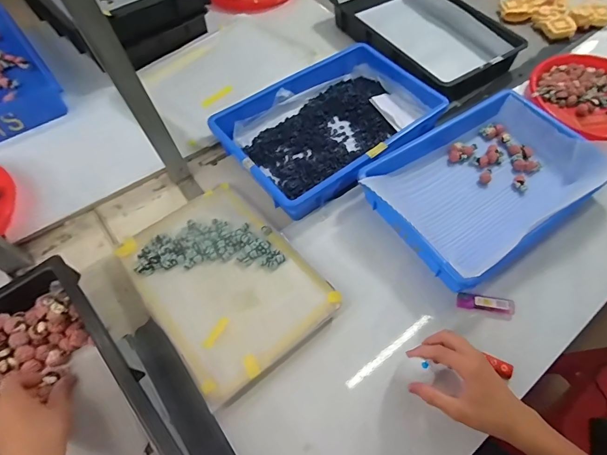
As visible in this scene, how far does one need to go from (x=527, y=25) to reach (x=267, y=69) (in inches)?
25.48

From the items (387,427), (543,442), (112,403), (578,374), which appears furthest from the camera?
(578,374)

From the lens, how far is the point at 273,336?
0.47m

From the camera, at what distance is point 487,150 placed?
61.2cm

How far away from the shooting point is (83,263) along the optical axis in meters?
0.59

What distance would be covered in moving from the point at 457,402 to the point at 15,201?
2.368ft

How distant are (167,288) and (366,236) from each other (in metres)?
0.30

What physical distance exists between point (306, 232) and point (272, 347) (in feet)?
0.61

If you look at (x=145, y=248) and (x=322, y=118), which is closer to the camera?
(x=145, y=248)

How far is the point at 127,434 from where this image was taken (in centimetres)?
44.6

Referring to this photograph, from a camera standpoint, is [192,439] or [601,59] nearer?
[192,439]

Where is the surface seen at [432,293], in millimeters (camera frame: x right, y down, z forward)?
(190, 96, 494)

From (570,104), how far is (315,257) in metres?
0.62

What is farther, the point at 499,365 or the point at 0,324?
the point at 0,324

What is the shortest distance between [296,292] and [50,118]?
602mm

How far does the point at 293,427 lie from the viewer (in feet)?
1.40

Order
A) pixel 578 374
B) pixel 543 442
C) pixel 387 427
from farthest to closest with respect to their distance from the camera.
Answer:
pixel 578 374 → pixel 387 427 → pixel 543 442

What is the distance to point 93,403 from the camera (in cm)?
46.6

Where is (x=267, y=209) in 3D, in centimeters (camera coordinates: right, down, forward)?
(-5.3, -2.8, 59.3)

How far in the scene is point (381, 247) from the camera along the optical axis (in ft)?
1.75

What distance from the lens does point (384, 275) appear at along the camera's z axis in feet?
1.69

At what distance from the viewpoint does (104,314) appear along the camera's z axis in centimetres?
54.5

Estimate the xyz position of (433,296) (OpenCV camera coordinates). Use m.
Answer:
(0.190, 0.101, 0.492)
